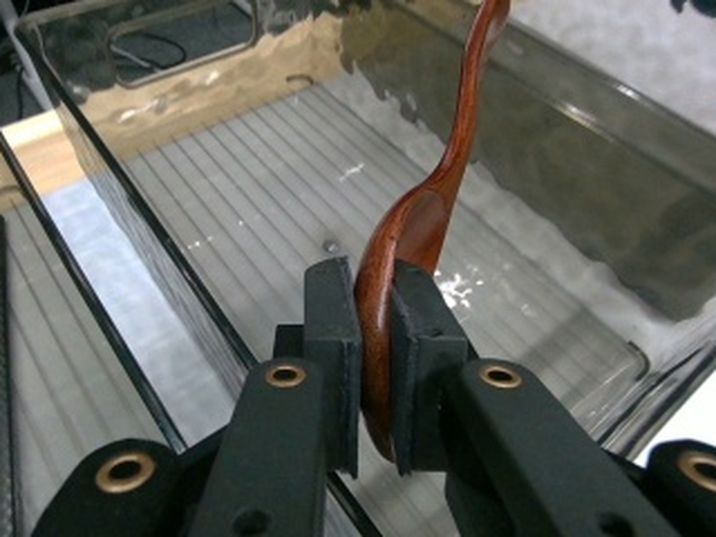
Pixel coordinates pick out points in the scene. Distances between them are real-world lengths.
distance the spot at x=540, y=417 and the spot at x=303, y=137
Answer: 238 millimetres.
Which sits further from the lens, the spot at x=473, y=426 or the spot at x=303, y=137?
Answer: The spot at x=303, y=137.
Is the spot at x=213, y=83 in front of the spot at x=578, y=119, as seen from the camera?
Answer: No.
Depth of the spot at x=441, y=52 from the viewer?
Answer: 228 millimetres.
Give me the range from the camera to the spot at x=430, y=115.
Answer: 252 millimetres.
